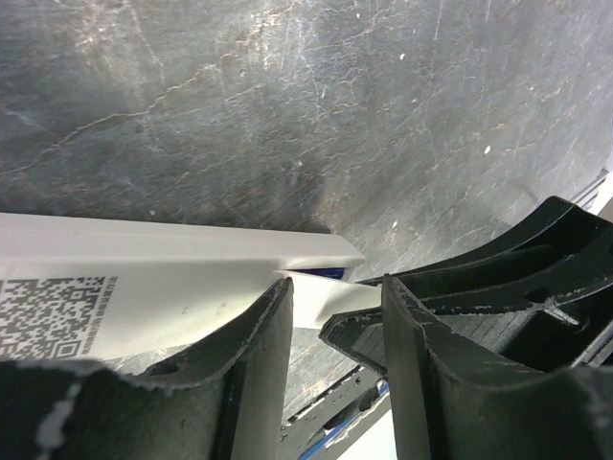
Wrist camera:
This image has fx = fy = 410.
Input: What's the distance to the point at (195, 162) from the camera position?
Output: 13 centimetres
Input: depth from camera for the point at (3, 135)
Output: 10 centimetres
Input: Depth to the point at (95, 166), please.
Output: 11 centimetres
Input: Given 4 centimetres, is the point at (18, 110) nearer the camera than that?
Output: no
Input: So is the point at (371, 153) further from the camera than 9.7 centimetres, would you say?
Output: yes
